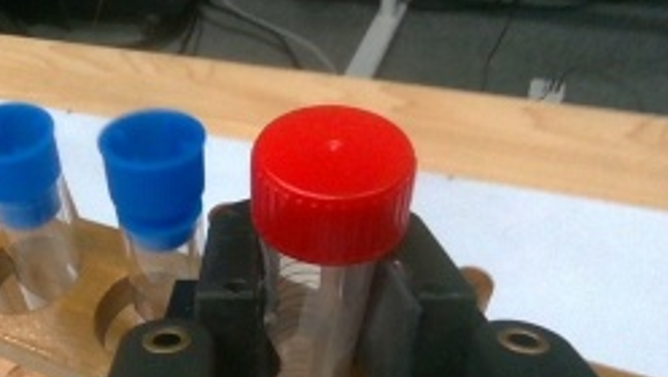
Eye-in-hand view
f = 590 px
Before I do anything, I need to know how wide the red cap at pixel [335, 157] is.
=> 1.8 centimetres
